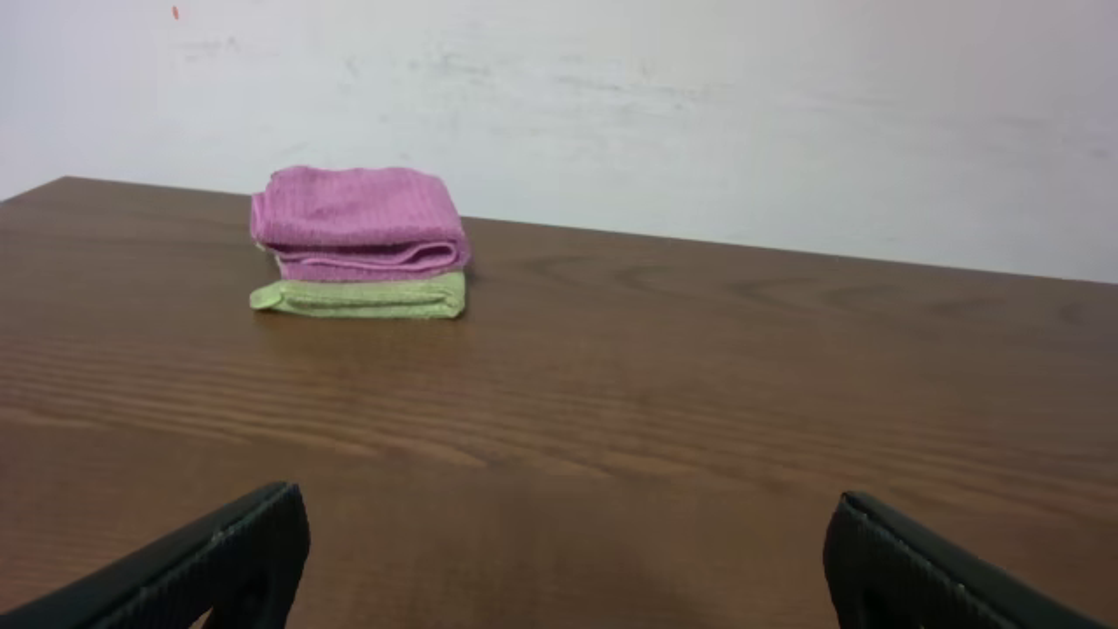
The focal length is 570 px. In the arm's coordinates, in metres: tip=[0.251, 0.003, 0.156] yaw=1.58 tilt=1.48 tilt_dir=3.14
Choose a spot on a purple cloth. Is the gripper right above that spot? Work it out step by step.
Purple cloth: at (355, 226)
Going straight down, the gripper lands: below the picture
Gap right in the picture ≈ -0.147 m
Gap up in the picture ≈ 0.337 m
Picture right, in the arm's axes = (cos(yaw), sin(yaw)) = (cos(1.58), sin(1.58)) = (-0.009, 1.000)
Picture up, in the arm's axes = (-sin(yaw), cos(yaw)) = (-1.000, -0.009)
Move = gap right × picture right + gap up × picture up = -0.147 × (-0.009, 1.000) + 0.337 × (-1.000, -0.009) = (-0.336, -0.150) m
New position = tip + move = (0.251, 0.003) + (-0.336, -0.150) = (-0.085, -0.147) m
Distance to move = √((-0.336)² + (-0.150)²) = 0.368 m
Lined up (within 0.02 m)? 0.368 ≥ 0.02, so no
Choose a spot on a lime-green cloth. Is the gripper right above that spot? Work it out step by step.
Lime-green cloth: at (416, 297)
Going straight down, the gripper lands: below the picture
Gap right in the picture ≈ -0.098 m
Gap up in the picture ≈ 0.318 m
Picture right, in the arm's axes = (cos(yaw), sin(yaw)) = (cos(1.58), sin(1.58)) = (-0.009, 1.000)
Picture up, in the arm's axes = (-sin(yaw), cos(yaw)) = (-1.000, -0.009)
Move = gap right × picture right + gap up × picture up = -0.098 × (-0.009, 1.000) + 0.318 × (-1.000, -0.009) = (-0.317, -0.101) m
New position = tip + move = (0.251, 0.003) + (-0.317, -0.101) = (-0.066, -0.098) m
Distance to move = √((-0.317)² + (-0.101)²) = 0.333 m
Lined up (within 0.02 m)? 0.333 ≥ 0.02, so no
